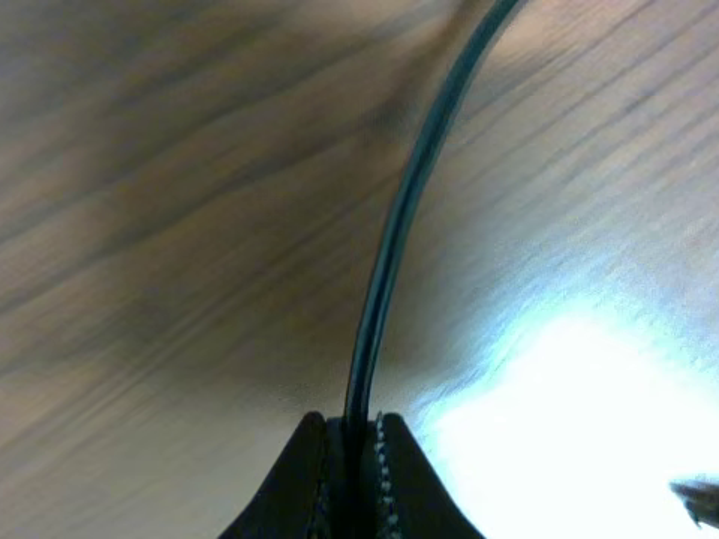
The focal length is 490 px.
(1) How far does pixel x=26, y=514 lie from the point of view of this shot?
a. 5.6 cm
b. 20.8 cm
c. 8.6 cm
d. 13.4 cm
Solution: d. 13.4 cm
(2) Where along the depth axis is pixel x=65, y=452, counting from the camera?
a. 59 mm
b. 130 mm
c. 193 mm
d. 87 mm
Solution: b. 130 mm
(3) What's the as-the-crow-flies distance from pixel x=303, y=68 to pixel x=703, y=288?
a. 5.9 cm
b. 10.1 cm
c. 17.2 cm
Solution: b. 10.1 cm
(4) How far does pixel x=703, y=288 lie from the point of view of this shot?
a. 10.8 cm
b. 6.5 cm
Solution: a. 10.8 cm
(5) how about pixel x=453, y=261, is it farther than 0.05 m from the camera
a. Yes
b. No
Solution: a. Yes
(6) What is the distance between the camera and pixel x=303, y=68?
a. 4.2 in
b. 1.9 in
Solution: a. 4.2 in
